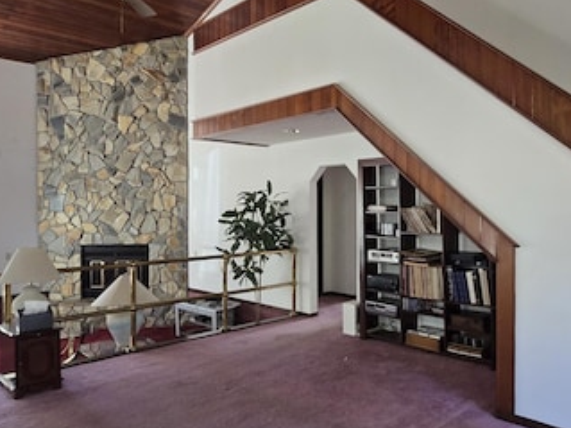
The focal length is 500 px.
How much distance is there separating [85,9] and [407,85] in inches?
208

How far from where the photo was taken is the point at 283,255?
6467 millimetres

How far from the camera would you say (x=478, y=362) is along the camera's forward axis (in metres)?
4.08

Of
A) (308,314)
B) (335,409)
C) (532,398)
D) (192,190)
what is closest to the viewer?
(532,398)

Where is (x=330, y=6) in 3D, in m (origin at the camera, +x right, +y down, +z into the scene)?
(0.40, -1.75, 4.20)

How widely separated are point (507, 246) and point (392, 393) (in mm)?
1441

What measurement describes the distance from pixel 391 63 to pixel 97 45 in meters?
5.99

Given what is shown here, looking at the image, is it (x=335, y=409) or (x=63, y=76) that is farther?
(x=63, y=76)

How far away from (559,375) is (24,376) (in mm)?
3721

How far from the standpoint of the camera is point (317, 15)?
4346mm

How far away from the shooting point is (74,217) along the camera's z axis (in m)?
8.60

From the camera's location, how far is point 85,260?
847cm

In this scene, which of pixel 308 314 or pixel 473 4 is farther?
pixel 308 314

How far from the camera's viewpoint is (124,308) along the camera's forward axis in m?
5.05

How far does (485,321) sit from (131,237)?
573cm

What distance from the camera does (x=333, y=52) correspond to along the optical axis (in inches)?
162

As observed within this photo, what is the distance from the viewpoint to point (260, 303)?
6790 mm

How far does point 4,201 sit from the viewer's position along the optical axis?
866 cm

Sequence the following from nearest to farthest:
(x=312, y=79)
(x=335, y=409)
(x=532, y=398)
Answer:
(x=532, y=398), (x=335, y=409), (x=312, y=79)

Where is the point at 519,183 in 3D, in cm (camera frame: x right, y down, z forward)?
(144, -19, 283)

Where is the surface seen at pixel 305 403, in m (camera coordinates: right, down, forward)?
(0.16, 1.33, 3.50)

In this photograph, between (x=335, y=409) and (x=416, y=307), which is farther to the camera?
(x=416, y=307)

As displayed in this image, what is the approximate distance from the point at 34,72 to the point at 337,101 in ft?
21.8
